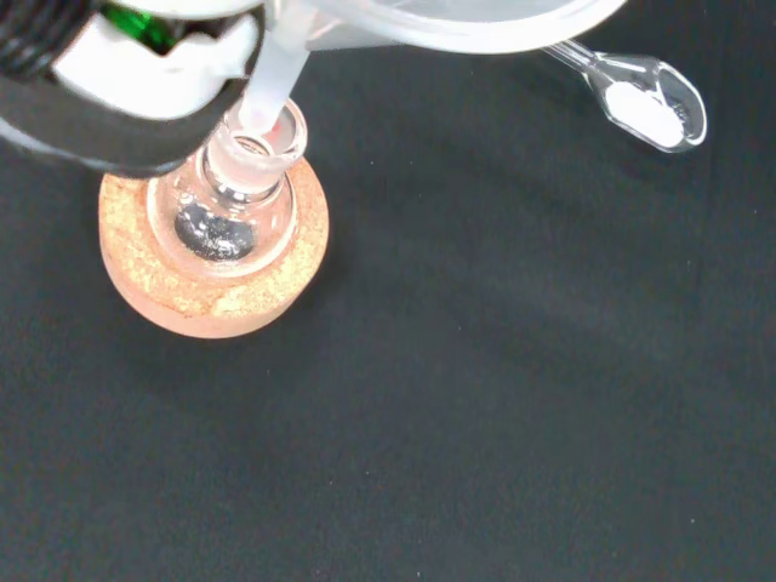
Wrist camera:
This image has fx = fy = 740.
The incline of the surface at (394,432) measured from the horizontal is 0 degrees.
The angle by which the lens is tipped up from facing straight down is 26 degrees.
